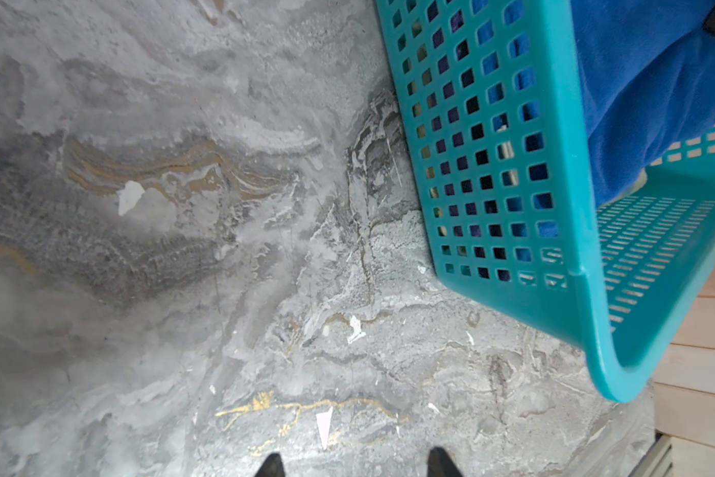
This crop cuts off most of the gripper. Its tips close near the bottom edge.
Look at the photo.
Input: Calculate the tool-frame translation, excluding approach, that aligns the gripper with the teal basket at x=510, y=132. Use millimeters. Roughly is fine. Positive means left and down.
Output: -66, -73
Input: How far into the scene is the teal basket, counting from the camera? Use millimeters. Roughly is fine.
Output: 141
